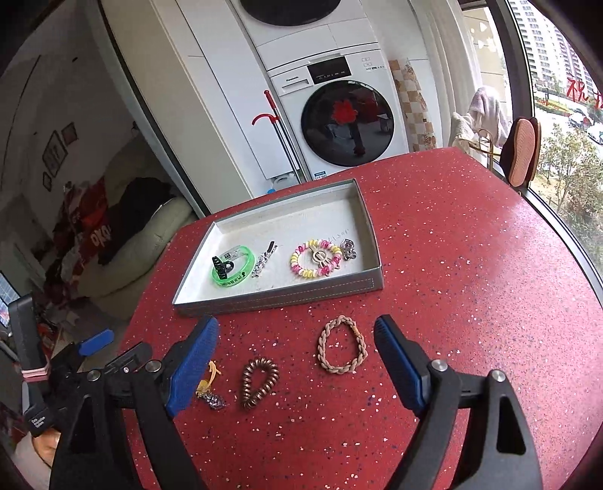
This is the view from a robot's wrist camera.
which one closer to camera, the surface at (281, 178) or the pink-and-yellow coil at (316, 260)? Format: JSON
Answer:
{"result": "pink-and-yellow coil at (316, 260)"}
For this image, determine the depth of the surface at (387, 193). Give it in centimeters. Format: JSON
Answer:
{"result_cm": 36.7}
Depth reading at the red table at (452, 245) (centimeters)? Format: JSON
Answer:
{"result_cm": 24.2}
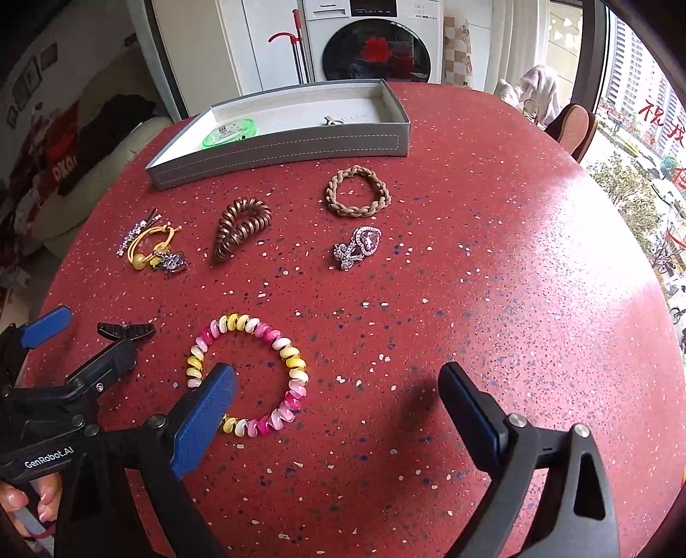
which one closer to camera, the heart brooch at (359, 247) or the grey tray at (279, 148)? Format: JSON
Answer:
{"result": "heart brooch"}
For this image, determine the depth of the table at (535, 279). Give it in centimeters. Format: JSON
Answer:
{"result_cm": 14.2}
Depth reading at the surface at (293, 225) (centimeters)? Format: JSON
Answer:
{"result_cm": 18.6}
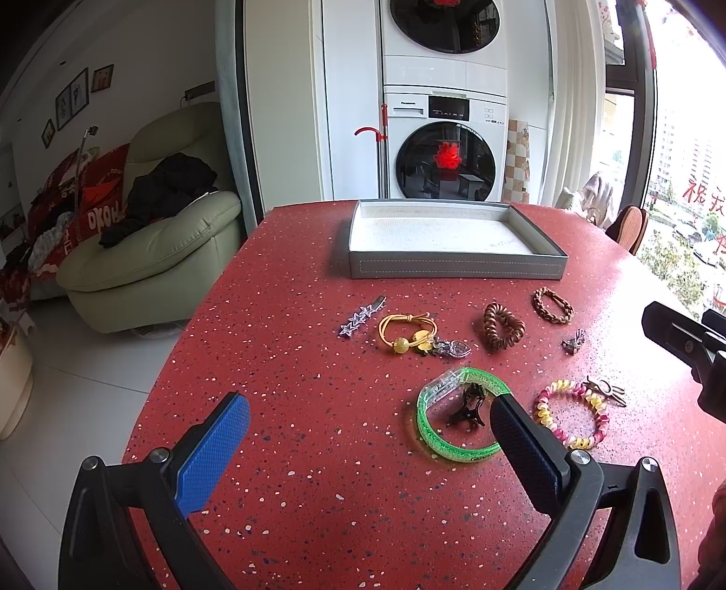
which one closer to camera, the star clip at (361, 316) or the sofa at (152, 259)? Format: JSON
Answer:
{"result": "star clip"}
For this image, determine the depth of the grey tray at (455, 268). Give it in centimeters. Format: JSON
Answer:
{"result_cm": 33.0}
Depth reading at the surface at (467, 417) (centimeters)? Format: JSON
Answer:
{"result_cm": 18.2}
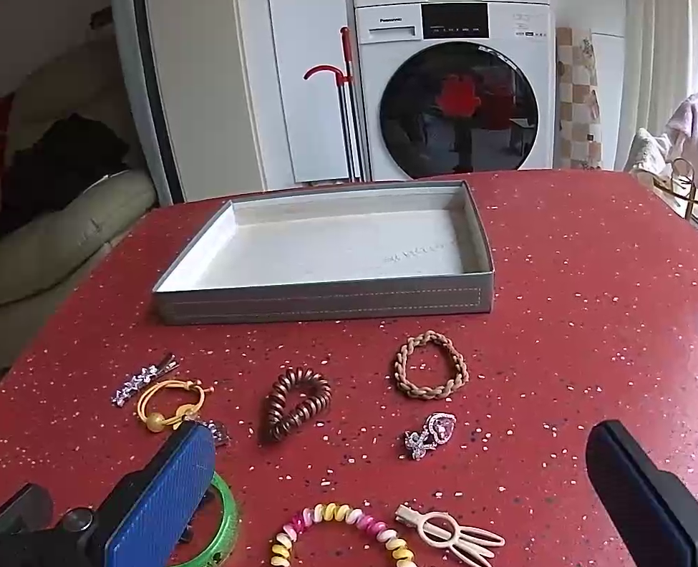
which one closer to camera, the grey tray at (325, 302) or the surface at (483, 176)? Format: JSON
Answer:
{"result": "grey tray at (325, 302)"}
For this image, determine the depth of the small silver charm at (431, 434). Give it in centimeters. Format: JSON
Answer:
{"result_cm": 23.4}
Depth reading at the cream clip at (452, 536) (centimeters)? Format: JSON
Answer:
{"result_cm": 18.3}
